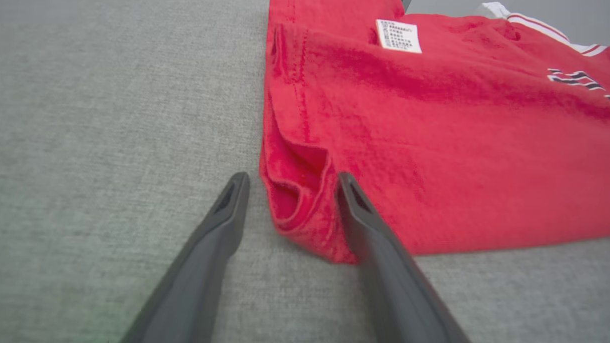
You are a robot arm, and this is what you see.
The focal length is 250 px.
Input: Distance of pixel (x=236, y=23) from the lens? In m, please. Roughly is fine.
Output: 0.17
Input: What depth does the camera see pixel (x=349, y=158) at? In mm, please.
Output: 107
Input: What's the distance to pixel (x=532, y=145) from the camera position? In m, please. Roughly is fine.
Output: 0.13
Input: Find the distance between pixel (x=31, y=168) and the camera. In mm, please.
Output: 85
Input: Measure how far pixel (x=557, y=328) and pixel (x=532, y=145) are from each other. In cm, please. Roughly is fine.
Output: 9
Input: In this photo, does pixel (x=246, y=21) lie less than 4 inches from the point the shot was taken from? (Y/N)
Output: N
